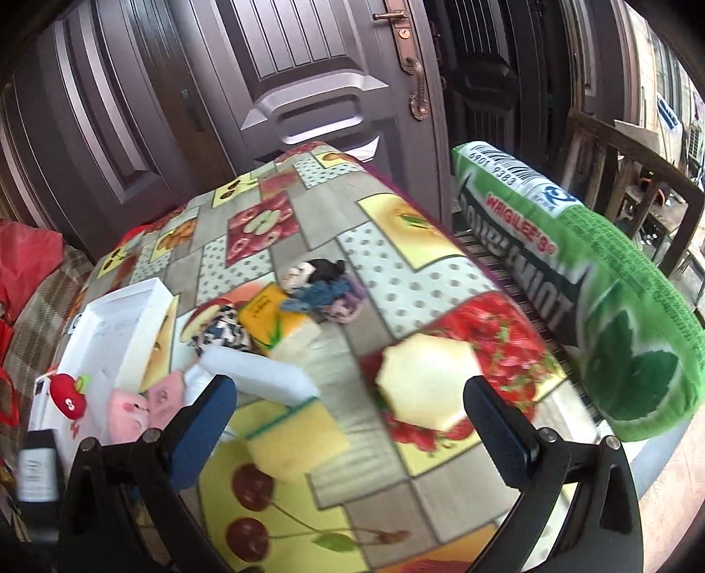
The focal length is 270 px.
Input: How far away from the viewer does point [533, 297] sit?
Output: 370 millimetres
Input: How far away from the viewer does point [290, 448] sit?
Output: 144 millimetres
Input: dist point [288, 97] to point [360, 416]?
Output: 907 millimetres
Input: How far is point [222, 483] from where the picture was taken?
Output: 165 millimetres
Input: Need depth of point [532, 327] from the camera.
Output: 198 millimetres
